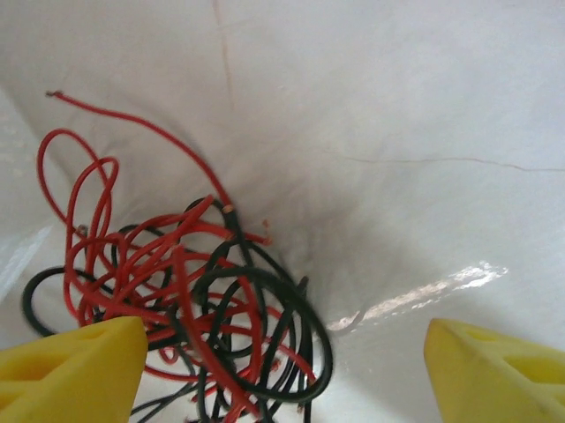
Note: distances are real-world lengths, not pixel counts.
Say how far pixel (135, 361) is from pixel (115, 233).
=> About 11.7 cm
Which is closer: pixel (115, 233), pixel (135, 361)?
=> Pixel (135, 361)
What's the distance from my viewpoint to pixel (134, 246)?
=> About 20.5 cm
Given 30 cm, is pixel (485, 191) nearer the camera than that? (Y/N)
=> Y
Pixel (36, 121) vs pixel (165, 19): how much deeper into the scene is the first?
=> About 6.3 cm
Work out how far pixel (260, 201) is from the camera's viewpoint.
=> About 16.9 cm
